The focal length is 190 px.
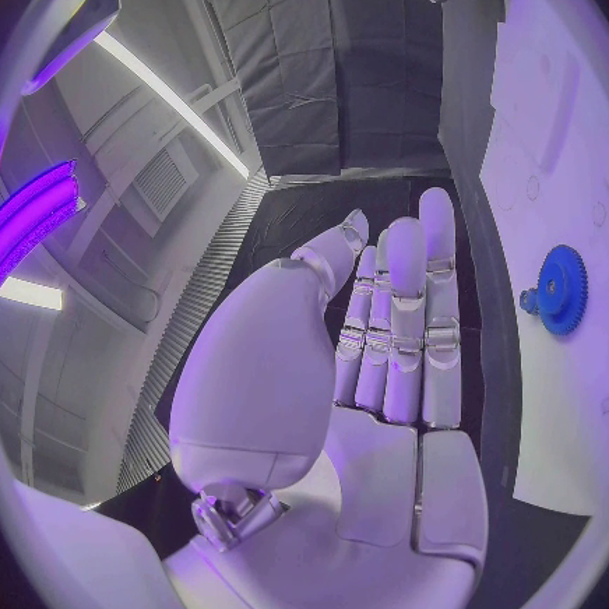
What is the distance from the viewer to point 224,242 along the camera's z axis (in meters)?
1.306

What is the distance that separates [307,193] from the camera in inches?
47.40

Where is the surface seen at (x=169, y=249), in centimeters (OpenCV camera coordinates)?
(-125.2, -39.5, 147.6)

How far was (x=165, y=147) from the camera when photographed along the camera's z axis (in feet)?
4.171

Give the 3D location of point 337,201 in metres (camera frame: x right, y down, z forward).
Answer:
(0.193, -0.494, 1.056)

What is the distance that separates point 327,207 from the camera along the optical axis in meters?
1.066

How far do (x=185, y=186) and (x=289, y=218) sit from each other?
4.428ft

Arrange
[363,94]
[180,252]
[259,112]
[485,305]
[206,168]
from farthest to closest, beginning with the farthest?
[206,168], [180,252], [259,112], [363,94], [485,305]

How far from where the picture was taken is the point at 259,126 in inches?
41.08

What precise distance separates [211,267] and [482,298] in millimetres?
1379

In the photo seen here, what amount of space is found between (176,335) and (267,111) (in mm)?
1265

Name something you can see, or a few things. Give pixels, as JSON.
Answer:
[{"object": "gear", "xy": [559, 289]}]

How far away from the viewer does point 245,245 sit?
46.77 inches

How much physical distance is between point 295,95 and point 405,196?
2.586ft

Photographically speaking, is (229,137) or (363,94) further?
(229,137)

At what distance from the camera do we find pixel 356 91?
72.6 cm

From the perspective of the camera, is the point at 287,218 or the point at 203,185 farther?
the point at 203,185

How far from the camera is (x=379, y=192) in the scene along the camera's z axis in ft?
3.192
